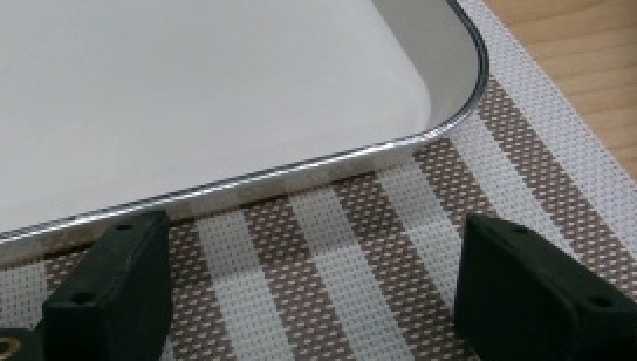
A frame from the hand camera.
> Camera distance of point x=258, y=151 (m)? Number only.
0.126
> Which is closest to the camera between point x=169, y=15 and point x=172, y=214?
point x=172, y=214
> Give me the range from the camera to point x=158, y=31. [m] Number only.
0.148
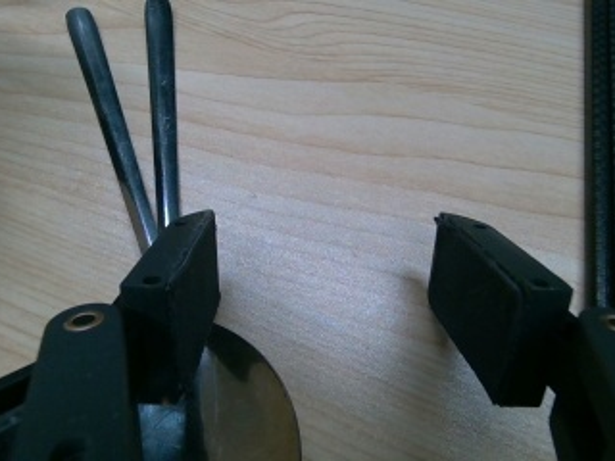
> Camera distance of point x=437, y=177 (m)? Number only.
0.128
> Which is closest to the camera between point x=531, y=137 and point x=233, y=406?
point x=233, y=406
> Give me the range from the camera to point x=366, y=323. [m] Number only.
0.104
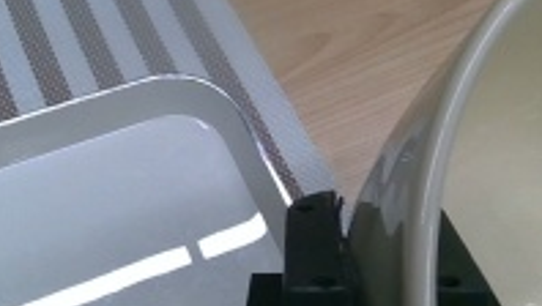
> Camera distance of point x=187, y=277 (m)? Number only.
0.219
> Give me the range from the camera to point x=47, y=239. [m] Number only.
0.224
